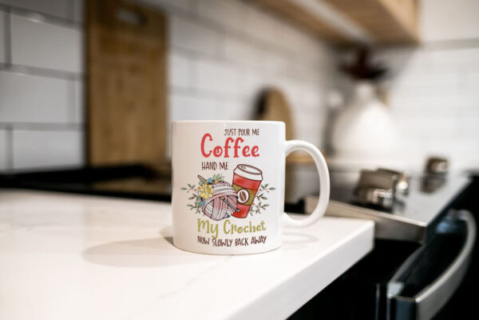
The distance between the lens and the white ceramic mug is 51 cm.
The depth at the mug rim is 51 cm.
Seen from the camera, the point at (259, 132) lies at a depth of 52 cm.
